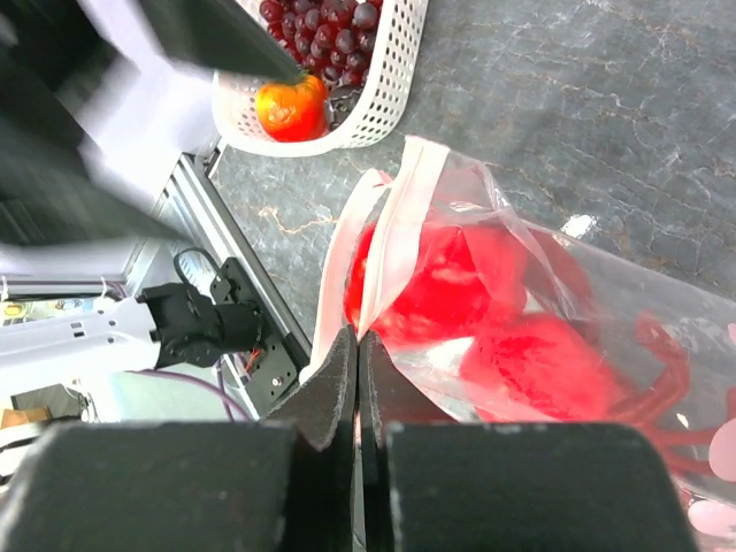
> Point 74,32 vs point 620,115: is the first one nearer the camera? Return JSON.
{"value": true}
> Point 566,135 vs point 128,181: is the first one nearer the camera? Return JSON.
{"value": true}
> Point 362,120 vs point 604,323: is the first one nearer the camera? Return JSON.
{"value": false}
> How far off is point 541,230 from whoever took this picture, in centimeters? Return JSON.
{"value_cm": 36.8}
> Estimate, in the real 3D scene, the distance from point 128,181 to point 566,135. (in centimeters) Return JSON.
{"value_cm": 63.3}
